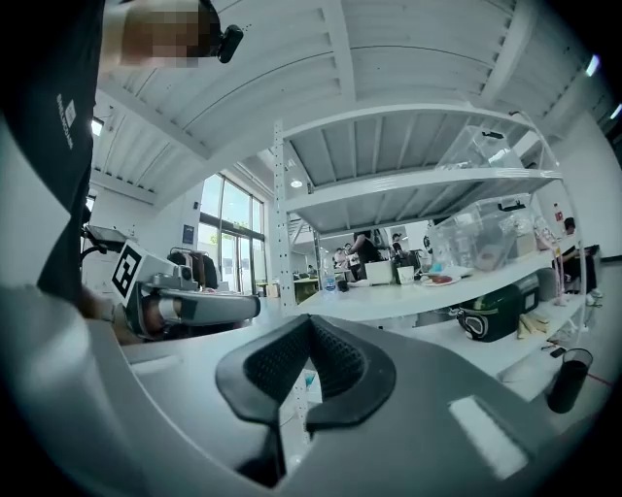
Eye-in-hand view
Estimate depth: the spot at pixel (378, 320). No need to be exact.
44 cm
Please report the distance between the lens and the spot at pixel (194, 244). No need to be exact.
339 cm
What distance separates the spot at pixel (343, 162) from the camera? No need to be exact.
93 cm
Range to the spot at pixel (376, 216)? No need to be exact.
88 cm
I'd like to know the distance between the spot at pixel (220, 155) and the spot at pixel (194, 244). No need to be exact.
273 cm
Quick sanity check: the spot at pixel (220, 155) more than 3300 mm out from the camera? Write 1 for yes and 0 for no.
0
